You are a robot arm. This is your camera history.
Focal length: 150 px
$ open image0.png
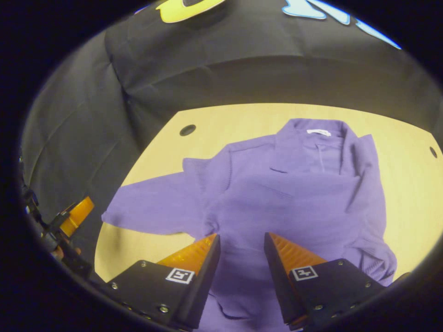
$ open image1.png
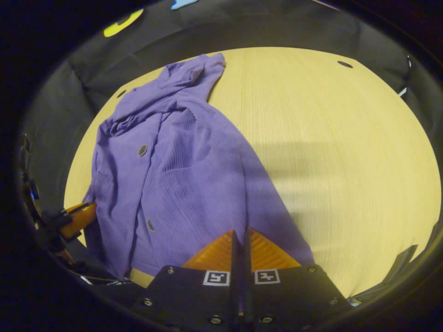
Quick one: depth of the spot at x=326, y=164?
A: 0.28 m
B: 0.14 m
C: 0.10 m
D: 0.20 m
B
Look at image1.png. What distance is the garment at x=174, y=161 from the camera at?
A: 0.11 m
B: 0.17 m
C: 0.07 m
B
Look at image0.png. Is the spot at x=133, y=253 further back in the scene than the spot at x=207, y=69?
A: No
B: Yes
A
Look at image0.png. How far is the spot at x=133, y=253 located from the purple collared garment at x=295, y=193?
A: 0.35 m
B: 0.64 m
A
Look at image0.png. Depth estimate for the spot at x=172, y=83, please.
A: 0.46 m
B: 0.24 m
A
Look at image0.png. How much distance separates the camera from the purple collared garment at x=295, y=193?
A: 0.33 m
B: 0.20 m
B
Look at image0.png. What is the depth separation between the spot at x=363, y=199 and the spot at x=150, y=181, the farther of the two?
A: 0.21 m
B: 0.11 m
A
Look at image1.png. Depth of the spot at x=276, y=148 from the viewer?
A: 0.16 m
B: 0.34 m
A
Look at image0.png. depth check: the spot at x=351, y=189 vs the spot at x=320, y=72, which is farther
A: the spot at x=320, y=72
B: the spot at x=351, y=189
A
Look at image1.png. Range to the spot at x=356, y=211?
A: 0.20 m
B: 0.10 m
B
